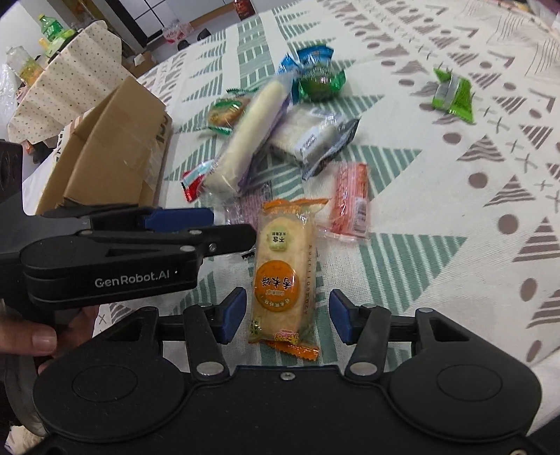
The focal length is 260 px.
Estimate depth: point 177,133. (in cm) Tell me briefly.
The distance between the lens and point 177,133 is 31.8 centimeters.

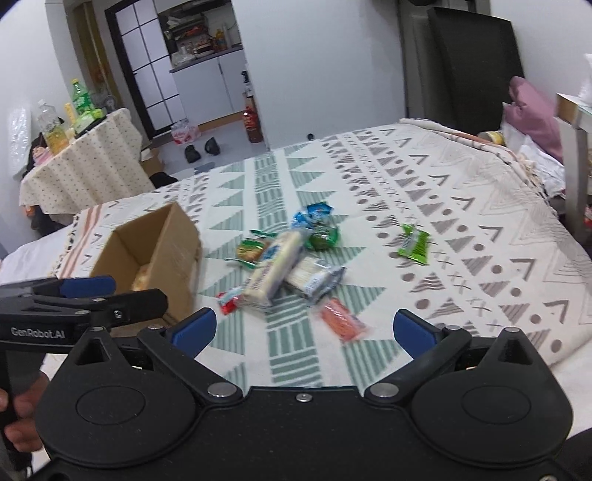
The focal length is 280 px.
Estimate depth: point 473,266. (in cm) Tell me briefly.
The distance between the lens and point 473,266 is 32.3 centimeters.

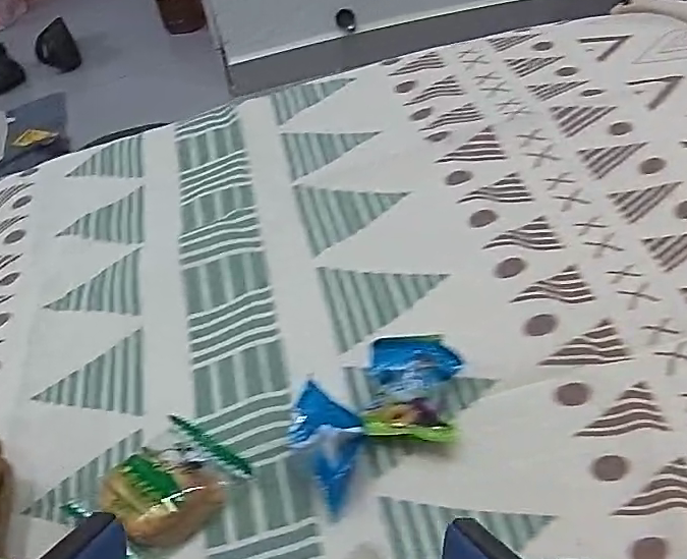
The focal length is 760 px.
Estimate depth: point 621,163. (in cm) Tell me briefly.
The distance between the lens and point 621,163 is 48.1 centimeters.

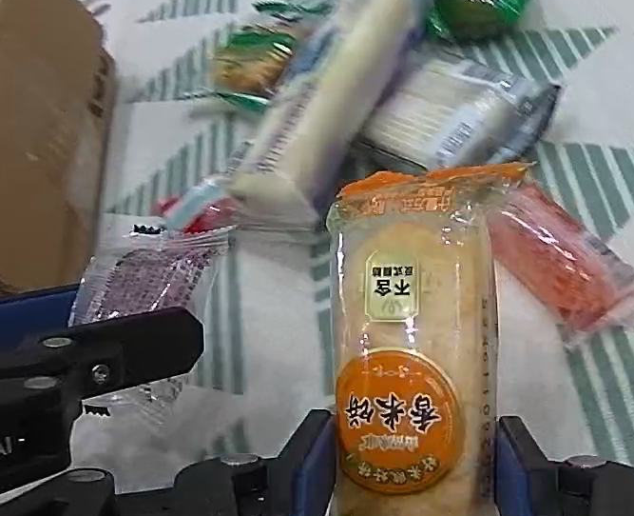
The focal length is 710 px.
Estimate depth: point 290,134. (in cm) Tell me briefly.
The distance between the lens and point 290,134 is 26.1 centimeters.

